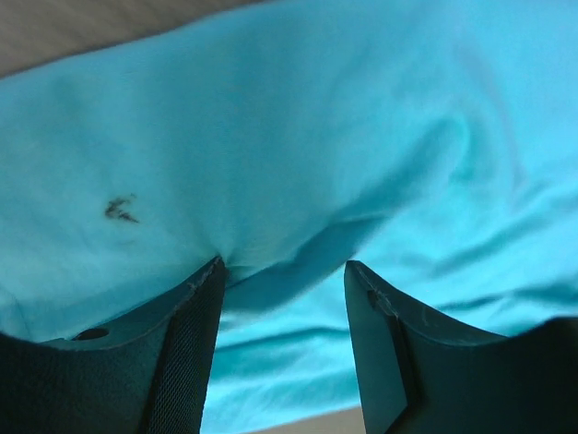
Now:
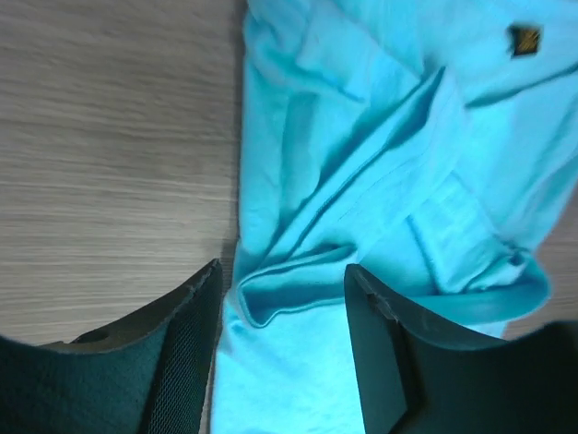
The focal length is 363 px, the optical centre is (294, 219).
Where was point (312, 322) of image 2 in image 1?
out of view
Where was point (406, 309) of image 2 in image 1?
on the gripper
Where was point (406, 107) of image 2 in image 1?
out of view
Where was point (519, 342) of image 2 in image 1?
on the gripper
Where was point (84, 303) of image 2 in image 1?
out of view
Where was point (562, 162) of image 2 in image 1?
out of view
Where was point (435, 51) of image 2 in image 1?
out of view
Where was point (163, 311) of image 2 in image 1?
on the gripper
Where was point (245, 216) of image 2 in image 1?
out of view
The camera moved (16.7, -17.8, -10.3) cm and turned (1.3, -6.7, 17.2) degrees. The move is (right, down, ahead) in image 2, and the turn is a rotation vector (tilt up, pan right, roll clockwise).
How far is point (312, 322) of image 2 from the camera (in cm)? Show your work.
In image 1: out of view, so can't triangulate
Depth ≈ 24.5 cm
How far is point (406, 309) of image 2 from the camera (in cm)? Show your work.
In image 1: it moves with the camera, so can't triangulate
Depth ≈ 8.9 cm
